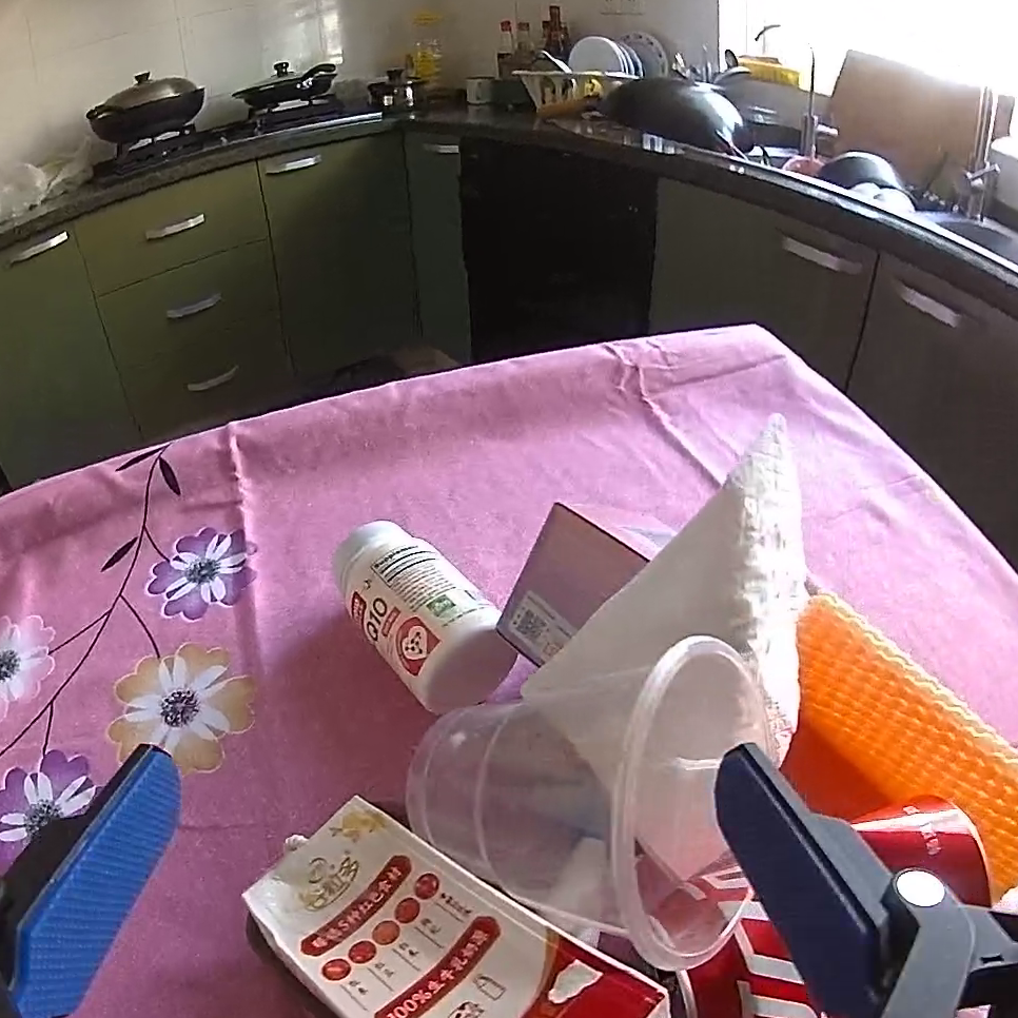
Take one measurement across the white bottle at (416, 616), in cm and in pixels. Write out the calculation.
True size: about 4.3 cm
Endpoints: (378, 650), (463, 576)
Size in the image = sqrt((463 - 378)^2 + (650 - 576)^2) = 113 px
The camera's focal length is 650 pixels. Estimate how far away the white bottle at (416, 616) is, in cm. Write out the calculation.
Distance = focal length * true size / size in the image = 650 * 4.3 / 113 = 24.7 cm
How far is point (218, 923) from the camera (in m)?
0.199
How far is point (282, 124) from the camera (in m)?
1.372
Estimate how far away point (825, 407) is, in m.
0.395
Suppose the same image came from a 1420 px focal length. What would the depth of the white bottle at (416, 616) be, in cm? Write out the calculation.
Distance = focal length * true size / size in the image = 1420 * 4.3 / 113 = 54.0 cm
